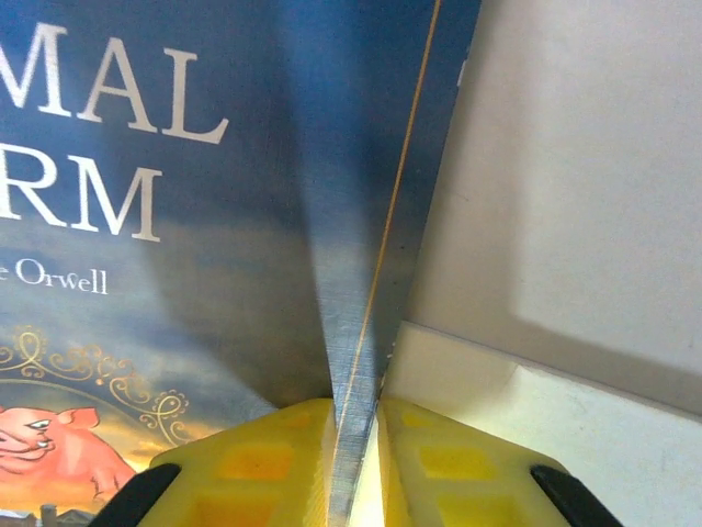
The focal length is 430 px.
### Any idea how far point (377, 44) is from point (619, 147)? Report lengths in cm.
Estimated: 4.0 cm.

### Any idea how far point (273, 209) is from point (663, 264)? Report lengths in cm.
Estimated: 6.2 cm.

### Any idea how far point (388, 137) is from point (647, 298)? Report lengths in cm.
Estimated: 4.8 cm.

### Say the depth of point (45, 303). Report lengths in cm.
It's roughly 8.0 cm from the lens.

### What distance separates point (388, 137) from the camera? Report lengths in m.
About 0.067 m.

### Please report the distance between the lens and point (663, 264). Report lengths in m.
Roughly 0.066 m from the viewpoint.

